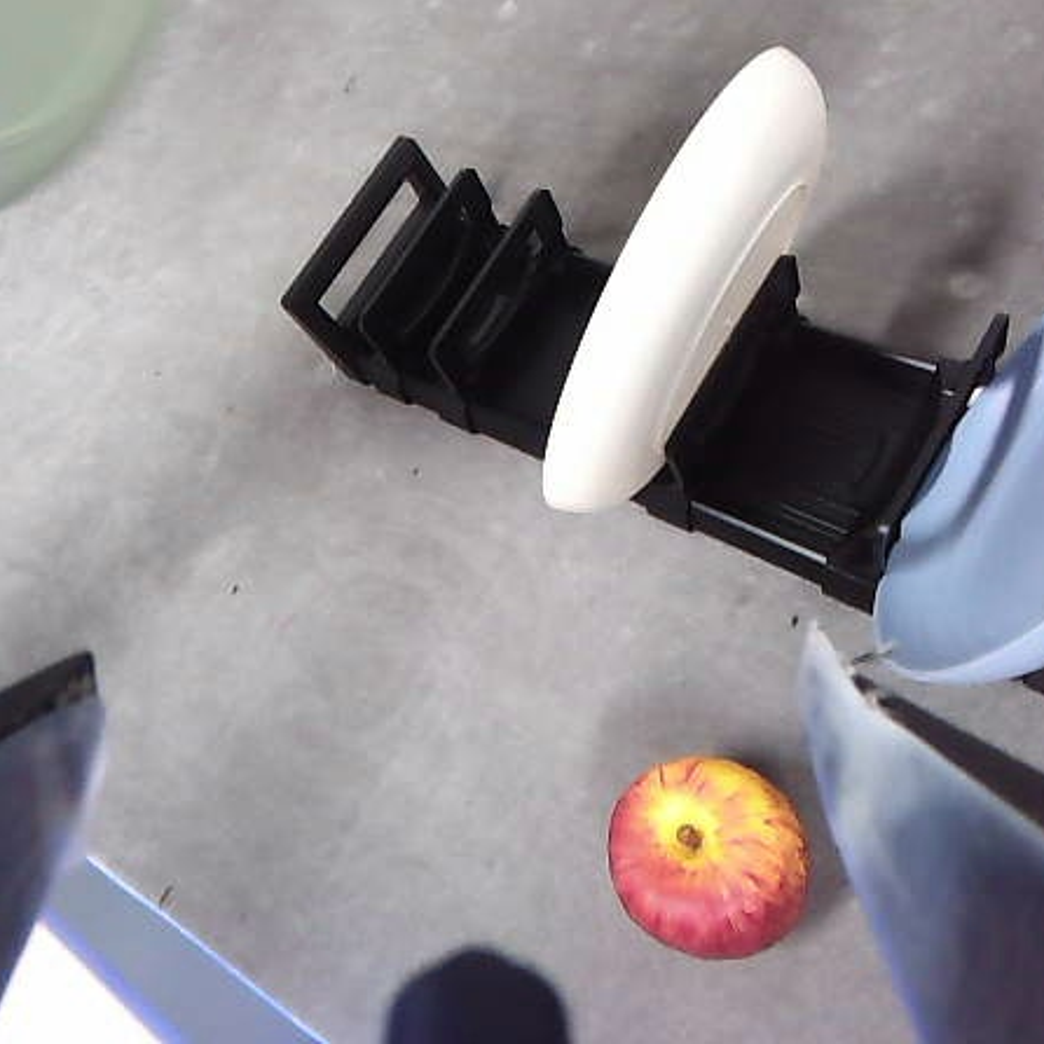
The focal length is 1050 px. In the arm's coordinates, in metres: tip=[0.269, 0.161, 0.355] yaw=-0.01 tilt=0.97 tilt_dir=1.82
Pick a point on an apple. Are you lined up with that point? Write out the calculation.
Apple: at (705, 860)
Spot straight below the gripper: (763, 989)
Error right in the image ≈ -0.007 m
Error up in the image ≈ 0.036 m
Image right, in the arm's axes = (cos(yaw), sin(yaw)) = (cos(-0.01), sin(-0.01)) = (1.000, -0.010)
Image up, in the arm's axes = (-sin(yaw), cos(yaw)) = (0.010, 1.000)
Move = error right · image right + error up · image up = -0.007 · (1.000, -0.010) + 0.036 · (0.010, 1.000) = (-0.007, 0.036) m
Target = tip + move = (0.269, 0.161) + (-0.007, 0.036) = (0.262, 0.197) m
Length of the move = √((-0.007)² + 0.036²) = 0.037 m
Lined up (within 0.02 m)? 0.037 ≥ 0.02, so no
